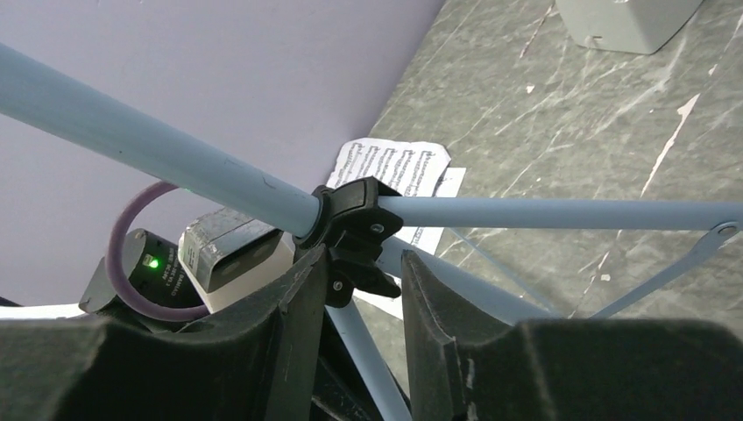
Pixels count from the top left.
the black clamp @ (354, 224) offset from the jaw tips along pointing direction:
1.1 cm
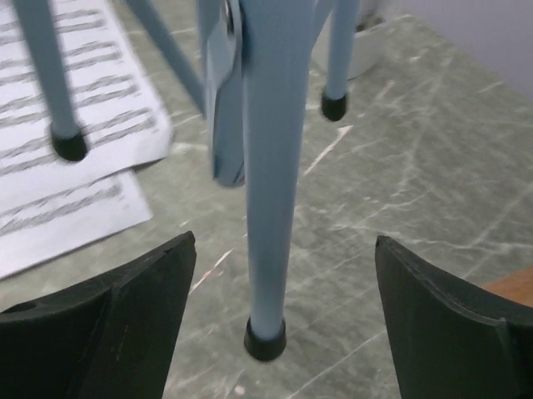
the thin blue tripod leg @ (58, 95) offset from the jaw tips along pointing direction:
6.4 cm
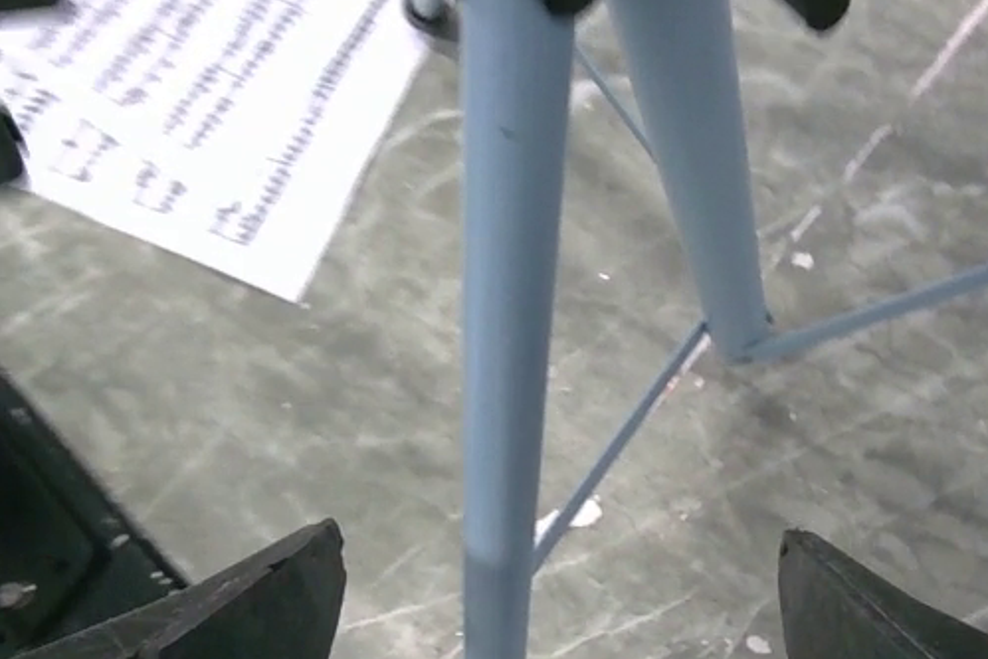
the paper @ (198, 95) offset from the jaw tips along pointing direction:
30.8 cm
